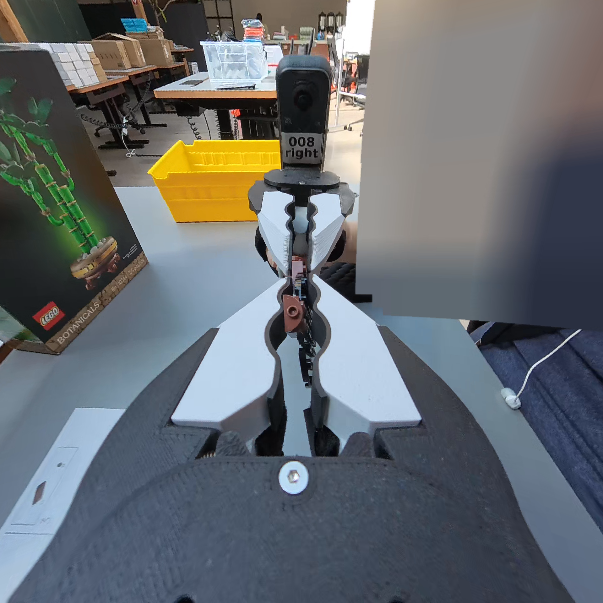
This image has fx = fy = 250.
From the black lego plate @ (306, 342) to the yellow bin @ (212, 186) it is 45.8 centimeters.
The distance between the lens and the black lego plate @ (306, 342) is 12.2 centimeters.
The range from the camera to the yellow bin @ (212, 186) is 47.5 centimeters.
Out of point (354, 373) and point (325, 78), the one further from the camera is point (325, 78).
